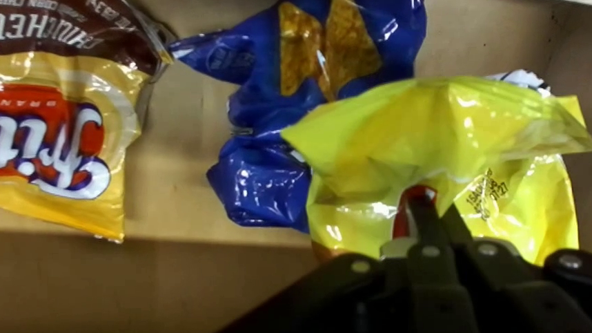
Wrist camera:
Tell which is farther away: the blue chip bag located at [269, 88] or the yellow chip bag located at [445, 126]. Reply in plain English. The blue chip bag, it's more distant.
How far away does the spot at pixel [52, 156] sit from the point where this was shot? Reply in plain English. Its depth is about 23.9 centimetres.
For this image, is the camera closer to the spot at pixel [484, 148] or not, when compared with the spot at pixel [91, 215]? Reply YES or NO. YES
Depth reading at the spot at pixel [438, 247]? Reply in plain English. It's 12.8 centimetres away.
Is the spot at pixel [207, 65] nearer to the camera than the spot at pixel [85, 303], or the other way round? Reply in plain English. Closer: the spot at pixel [207, 65]
Can you estimate how far the blue chip bag located at [269, 88] is from the spot at pixel [438, 247]? Reply in plain English. It comes to 9.9 centimetres.
How far do you reckon the spot at pixel [207, 65] is from the yellow chip bag located at [445, 126]? Reply in plain English. Close to 9.1 centimetres.
